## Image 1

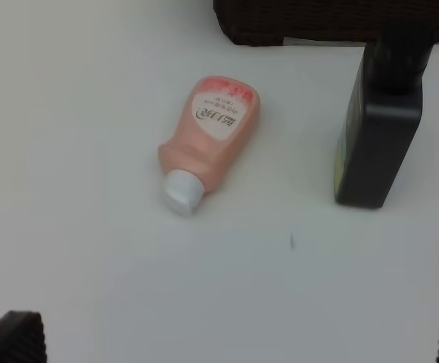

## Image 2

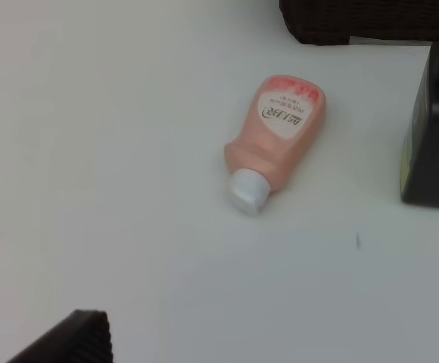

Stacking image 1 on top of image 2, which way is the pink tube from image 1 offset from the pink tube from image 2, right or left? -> Left.
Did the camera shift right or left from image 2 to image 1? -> Right.
